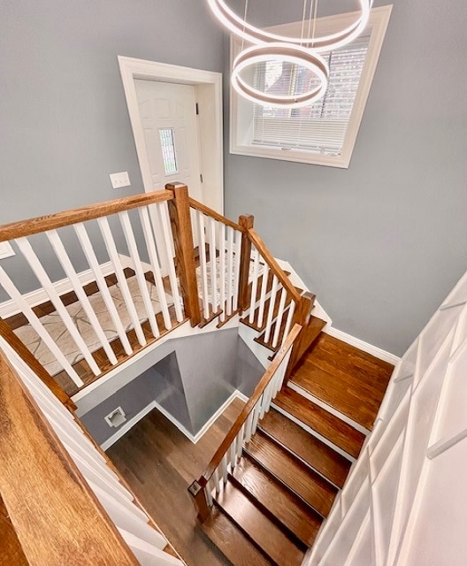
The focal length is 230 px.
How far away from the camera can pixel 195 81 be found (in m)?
2.25

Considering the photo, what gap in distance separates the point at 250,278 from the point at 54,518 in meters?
2.49

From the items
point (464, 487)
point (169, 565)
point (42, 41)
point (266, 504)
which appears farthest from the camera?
point (266, 504)

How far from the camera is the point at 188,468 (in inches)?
99.0

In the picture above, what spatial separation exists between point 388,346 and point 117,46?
3.49 m

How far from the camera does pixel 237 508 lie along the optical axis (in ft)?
6.03

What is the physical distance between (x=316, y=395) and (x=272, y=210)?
196 centimetres

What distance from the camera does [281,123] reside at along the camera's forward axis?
239cm

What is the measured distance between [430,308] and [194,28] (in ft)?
10.6

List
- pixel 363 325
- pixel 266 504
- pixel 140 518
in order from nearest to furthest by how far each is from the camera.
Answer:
pixel 140 518
pixel 266 504
pixel 363 325

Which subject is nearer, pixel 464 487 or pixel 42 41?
pixel 464 487

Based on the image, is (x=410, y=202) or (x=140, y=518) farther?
(x=410, y=202)

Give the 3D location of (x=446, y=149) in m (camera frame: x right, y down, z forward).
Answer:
(1.49, -0.94, 1.64)

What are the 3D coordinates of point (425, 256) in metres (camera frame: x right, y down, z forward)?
(1.60, -0.22, 1.95)

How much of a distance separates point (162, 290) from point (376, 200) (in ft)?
6.31

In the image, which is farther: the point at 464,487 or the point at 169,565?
the point at 169,565

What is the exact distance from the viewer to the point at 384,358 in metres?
2.46

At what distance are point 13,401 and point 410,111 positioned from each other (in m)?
2.57

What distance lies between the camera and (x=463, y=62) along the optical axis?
4.75ft

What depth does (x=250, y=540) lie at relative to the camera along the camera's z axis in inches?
68.9

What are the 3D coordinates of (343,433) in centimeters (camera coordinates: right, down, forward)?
(90, 123, 191)

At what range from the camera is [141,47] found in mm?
1833

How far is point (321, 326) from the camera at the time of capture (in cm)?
266
